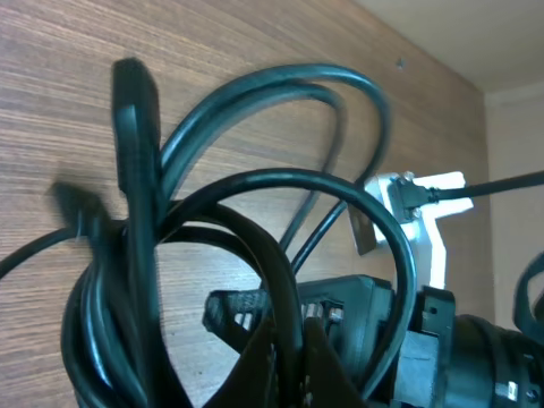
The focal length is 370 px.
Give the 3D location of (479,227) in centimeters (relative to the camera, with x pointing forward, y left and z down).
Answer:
(71.1, -41.8, 4.7)

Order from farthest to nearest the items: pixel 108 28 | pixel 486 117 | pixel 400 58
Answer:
1. pixel 486 117
2. pixel 400 58
3. pixel 108 28

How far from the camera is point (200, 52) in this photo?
13.10 inches

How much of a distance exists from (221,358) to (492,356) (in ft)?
0.757

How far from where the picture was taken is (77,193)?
10.37 inches

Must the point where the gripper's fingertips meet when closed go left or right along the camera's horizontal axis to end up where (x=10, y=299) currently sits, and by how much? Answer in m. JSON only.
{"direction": "left", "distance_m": 0.166}

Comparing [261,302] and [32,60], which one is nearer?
[261,302]

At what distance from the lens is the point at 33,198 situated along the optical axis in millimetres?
247

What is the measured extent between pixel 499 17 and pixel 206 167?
48.9 centimetres

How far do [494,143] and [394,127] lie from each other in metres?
0.374

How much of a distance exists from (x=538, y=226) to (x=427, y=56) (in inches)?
15.84

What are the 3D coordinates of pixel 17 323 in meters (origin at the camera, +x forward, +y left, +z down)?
(0.237, 0.159, 0.075)

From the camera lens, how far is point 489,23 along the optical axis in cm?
52.4

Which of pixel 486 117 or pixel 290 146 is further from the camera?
pixel 486 117

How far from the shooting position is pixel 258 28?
14.88 inches

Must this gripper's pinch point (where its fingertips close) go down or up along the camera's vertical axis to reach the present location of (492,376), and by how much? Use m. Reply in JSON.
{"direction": "down", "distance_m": 0.042}

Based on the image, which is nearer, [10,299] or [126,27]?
[10,299]

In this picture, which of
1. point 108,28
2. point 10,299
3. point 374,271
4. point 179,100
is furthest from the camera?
point 374,271

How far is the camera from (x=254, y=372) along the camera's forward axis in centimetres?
6.5

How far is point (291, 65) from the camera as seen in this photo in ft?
1.302

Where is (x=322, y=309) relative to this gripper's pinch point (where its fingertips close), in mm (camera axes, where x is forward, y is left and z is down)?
(77, -19, 16)

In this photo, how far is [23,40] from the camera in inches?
9.81

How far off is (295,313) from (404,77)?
1.828 ft

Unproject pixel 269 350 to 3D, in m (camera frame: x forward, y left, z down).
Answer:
(0.073, 0.000, 0.029)

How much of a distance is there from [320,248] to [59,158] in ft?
0.873

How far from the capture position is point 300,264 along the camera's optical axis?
38.2 centimetres

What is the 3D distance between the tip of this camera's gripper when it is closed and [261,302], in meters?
0.086
